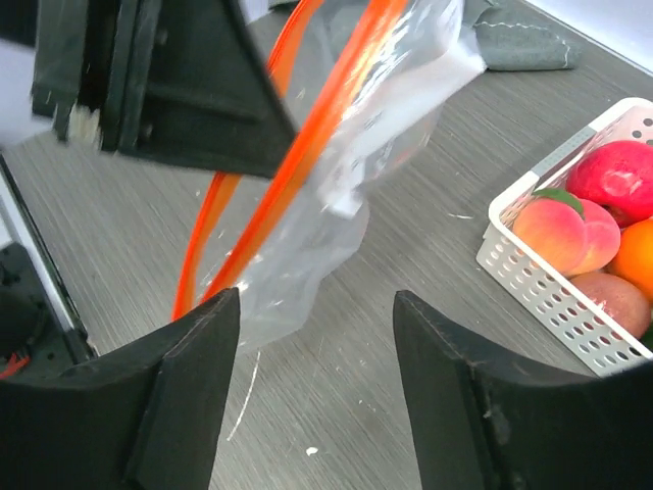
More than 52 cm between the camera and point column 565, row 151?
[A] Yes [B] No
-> [B]
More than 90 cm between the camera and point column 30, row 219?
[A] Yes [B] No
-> [B]
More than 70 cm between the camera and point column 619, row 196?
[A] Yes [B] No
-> [B]
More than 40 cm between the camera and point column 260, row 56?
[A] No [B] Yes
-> [A]
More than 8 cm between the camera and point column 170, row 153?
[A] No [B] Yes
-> [B]
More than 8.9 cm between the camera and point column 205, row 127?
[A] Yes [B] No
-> [A]
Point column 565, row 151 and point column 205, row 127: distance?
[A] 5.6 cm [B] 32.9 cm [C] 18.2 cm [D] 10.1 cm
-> [B]
